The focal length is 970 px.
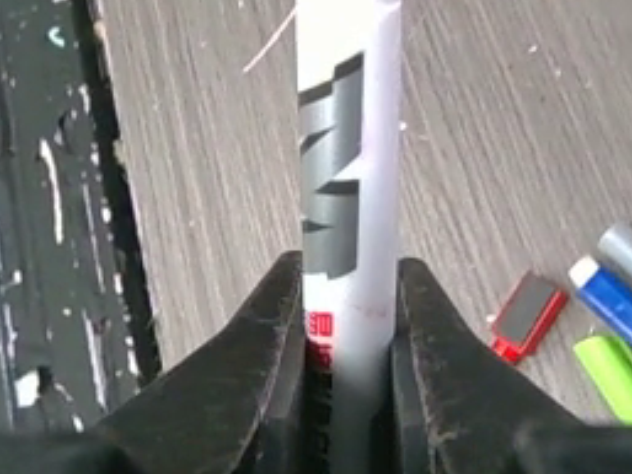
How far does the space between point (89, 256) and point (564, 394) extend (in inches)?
7.92

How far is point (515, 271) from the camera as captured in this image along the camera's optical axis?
319 mm

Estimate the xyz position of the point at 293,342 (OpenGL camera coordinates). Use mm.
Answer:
(-2, -11, -108)

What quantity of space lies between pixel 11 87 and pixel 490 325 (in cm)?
25.7

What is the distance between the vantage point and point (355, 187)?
0.329ft

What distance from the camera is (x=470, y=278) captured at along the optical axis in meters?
0.325

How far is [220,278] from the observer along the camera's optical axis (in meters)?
0.372

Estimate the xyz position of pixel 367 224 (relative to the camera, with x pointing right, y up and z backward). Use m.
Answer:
(0.006, 0.001, -0.102)

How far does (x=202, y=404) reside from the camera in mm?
88

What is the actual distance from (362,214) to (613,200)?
0.742 feet

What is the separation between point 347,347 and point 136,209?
30.0 cm

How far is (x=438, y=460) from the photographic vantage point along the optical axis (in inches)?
2.81

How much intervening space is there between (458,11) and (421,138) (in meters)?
0.050

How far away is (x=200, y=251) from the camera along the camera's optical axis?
0.379 metres

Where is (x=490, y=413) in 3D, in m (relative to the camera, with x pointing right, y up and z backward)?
(0.015, -0.015, -0.085)

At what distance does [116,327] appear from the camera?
38.9 centimetres

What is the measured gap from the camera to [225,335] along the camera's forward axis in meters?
0.108
